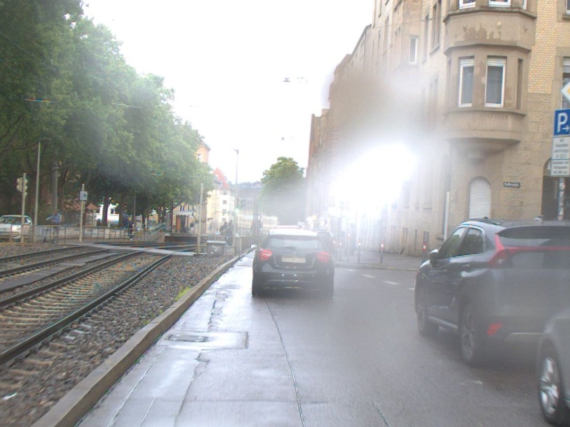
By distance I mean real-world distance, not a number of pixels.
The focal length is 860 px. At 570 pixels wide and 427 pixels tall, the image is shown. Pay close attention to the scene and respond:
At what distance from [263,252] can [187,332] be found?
19.7 feet

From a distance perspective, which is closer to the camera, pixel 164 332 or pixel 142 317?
pixel 164 332

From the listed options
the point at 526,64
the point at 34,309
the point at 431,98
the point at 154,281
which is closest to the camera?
the point at 34,309

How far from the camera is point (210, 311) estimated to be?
14.8 meters

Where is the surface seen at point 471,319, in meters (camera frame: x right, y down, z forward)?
(2.05, 1.11, 9.35)

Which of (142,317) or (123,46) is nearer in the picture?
(142,317)

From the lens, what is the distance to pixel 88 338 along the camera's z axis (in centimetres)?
1086

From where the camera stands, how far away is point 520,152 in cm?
3100

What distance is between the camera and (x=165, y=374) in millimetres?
8605

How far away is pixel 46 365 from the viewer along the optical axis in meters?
8.79

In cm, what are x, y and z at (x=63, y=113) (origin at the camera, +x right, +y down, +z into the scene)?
(-1372, -589, 5326)

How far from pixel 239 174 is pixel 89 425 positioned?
3808 cm

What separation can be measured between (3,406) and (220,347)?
162 inches

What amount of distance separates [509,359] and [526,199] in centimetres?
2279

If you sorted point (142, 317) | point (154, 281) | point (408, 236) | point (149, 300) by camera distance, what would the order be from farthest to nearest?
point (408, 236), point (154, 281), point (149, 300), point (142, 317)

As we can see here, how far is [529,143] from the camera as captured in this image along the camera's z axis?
30962 millimetres

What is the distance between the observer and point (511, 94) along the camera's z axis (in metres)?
30.4

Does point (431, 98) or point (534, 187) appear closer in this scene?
point (534, 187)

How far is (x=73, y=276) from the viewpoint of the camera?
23847mm

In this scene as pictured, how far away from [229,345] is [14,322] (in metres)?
4.18

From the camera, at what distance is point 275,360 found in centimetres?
958

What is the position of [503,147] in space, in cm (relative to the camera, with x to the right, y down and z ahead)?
(790, -229, 3084)

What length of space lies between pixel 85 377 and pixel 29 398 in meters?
0.71
